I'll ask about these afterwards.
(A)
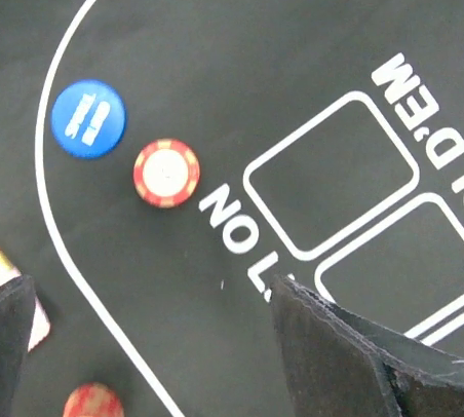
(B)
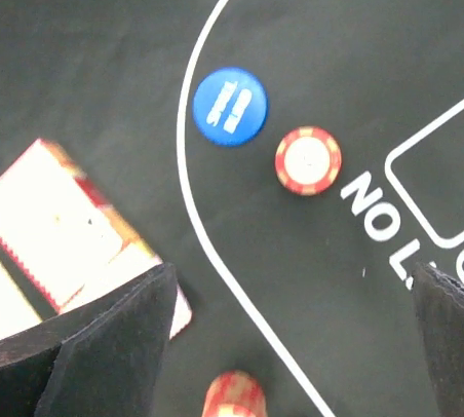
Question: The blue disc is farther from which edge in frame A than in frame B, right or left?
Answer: Right

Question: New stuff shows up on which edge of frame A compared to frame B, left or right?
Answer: Right

